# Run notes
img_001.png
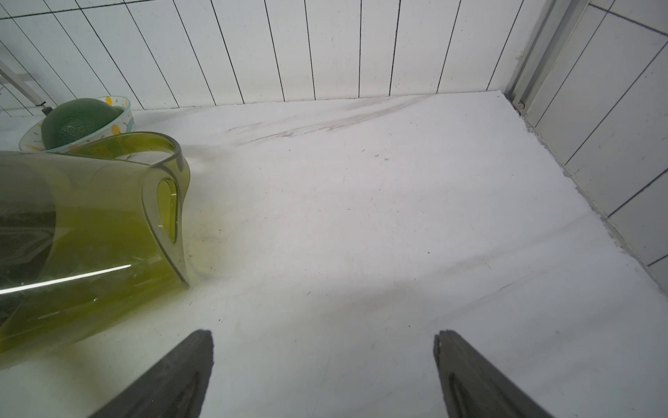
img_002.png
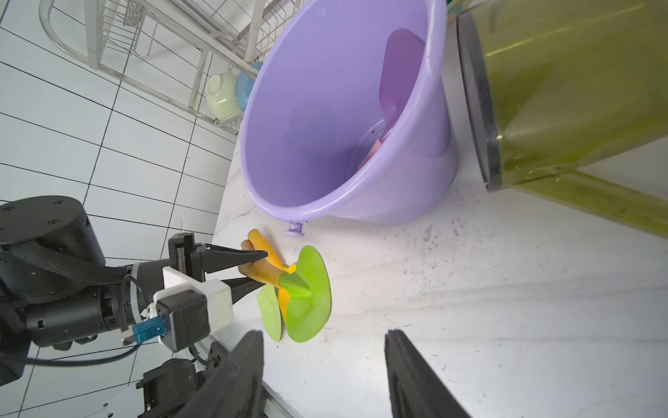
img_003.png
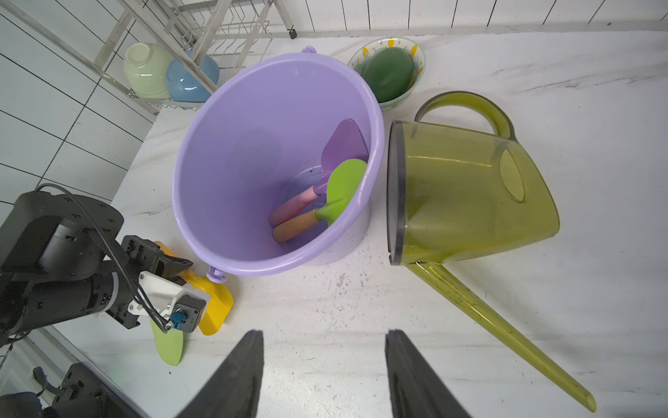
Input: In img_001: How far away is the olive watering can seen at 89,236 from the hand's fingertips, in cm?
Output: 15.3 cm.
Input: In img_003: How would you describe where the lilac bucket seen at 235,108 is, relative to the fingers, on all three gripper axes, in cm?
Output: 10.8 cm to the left, 6.3 cm up and 22.9 cm forward.
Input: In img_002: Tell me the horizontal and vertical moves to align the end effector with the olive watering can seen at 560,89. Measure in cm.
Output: 16.1 cm to the right and 8.4 cm up.
